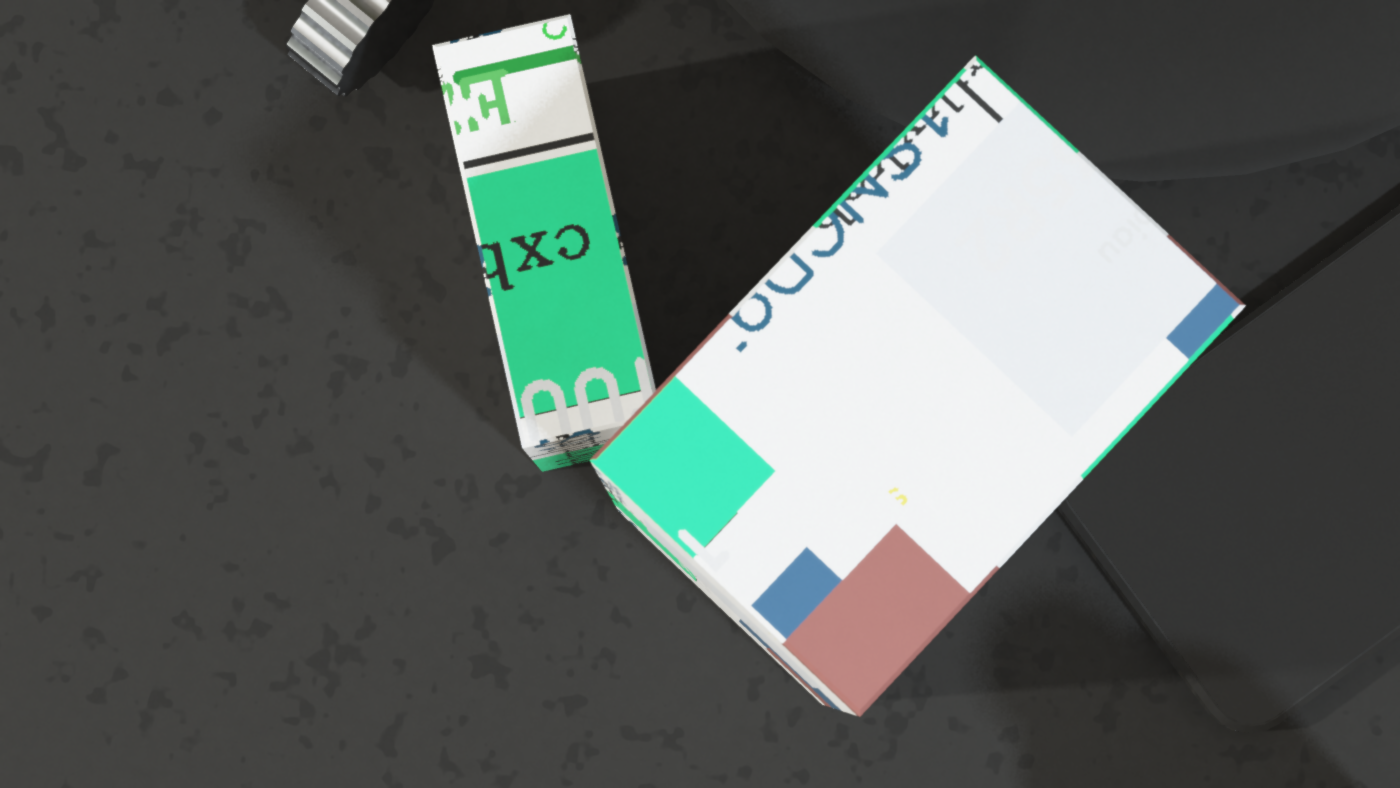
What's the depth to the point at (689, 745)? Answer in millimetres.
647 mm.
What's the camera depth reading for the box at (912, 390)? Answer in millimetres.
491 mm.
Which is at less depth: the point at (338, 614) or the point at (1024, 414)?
The point at (1024, 414).
